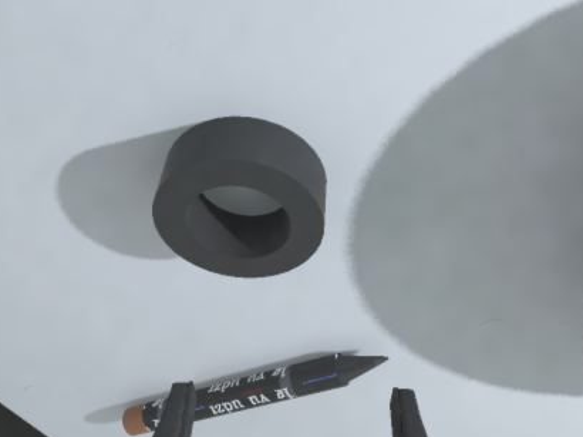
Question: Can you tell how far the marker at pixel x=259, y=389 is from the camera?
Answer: 28.2 centimeters

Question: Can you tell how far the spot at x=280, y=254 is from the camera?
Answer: 20.1 centimeters

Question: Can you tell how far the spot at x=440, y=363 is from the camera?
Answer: 27.6 centimeters

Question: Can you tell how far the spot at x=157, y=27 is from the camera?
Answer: 16.7 centimeters

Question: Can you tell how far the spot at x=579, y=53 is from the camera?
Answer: 16.4 centimeters

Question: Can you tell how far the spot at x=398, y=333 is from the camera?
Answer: 26.2 centimeters

